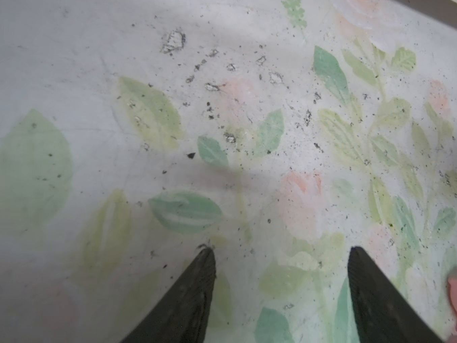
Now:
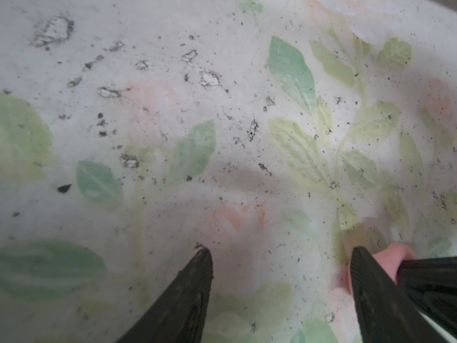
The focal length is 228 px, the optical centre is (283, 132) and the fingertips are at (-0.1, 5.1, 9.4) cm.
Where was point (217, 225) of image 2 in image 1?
[290, 187]
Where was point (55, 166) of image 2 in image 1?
[184, 139]
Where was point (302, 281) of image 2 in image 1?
[351, 233]
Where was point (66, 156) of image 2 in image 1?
[190, 132]
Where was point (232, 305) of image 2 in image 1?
[305, 246]
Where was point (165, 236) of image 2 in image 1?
[257, 193]
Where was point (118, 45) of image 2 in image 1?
[214, 52]
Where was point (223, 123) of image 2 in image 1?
[288, 112]
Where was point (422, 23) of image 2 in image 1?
[422, 35]
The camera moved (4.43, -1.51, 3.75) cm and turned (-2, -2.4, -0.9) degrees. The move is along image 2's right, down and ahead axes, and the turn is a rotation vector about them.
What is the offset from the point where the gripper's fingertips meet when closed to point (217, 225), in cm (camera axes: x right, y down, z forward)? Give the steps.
Same point in image 1: (290, 187)
Lens distortion: small
Without the rotation = (290, 187) rotated by (2, 2.4, 0.9) degrees = (299, 179)
Disparity in x = 299 − 217 = 82 px
Pixels from centre = 299 − 283 = 16 px
Depth = (focal length × move right − pixels from centre × move ahead) ÷ disparity = (228 × 4.43 − 16 × 3.75) ÷ 82 = (1010.04 − 60) ÷ 82 = 950.04 ÷ 82 = 11.6 cm
Right of the camera ≈ -3.4 cm
Down from the camera ≈ 4.4 cm
From the fingertips = (right, down, depth) − fingertips = (-3.4, 4.4, 11.6) − (-0.1, 5.1, 9.4) = (-3.3, -0.7, 2.2) cm
Is that point where the fingertips would close? no
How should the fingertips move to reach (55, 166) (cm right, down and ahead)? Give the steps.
Same point in image 1: (184, 139)
Lens distortion: small
Without the rotation = (184, 139) rotated by (2, 2.4, 0.9) degrees = (195, 130)
Disparity in x = 195 − 55 = 140 px
Pixels from centre = 195 − 283 = -88 px
Depth = (focal length × move right − pixels from centre × move ahead) ÷ disparity = (228 × 4.43 − (-88) × 3.75) ÷ 140 = (1010.04 − (-330)) ÷ 140 = 1340.04 ÷ 140 = 9.6 cm
Right of the camera = (x − centre x) × depth ÷ focal length = (55 − 283) × 9.6 ÷ 228 = -9.6 cm
Down from the camera = (y − centre y) × depth ÷ focal length = (166 − 132) × 9.6 ÷ 228 = 1.4 cm
From the fingertips = (right, down, depth) − fingertips = (-9.6, 1.4, 9.6) − (-0.1, 5.1, 9.4) = (-9.5, -3.7, 0.2) cm
Is that point where the fingertips would close? no
